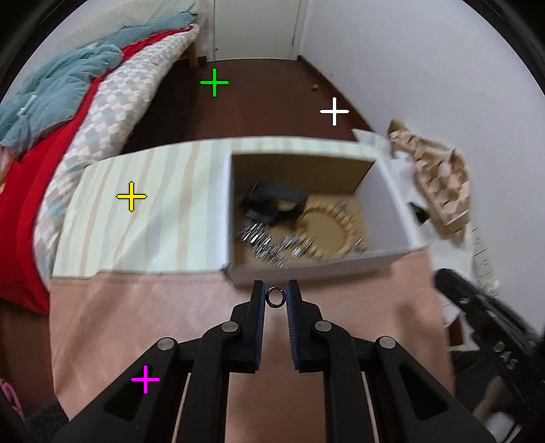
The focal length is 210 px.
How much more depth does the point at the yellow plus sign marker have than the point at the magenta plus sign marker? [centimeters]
About 19.4 cm.
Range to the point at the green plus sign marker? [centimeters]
About 126.1 cm.
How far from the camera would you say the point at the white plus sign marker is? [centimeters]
About 120.4 cm.
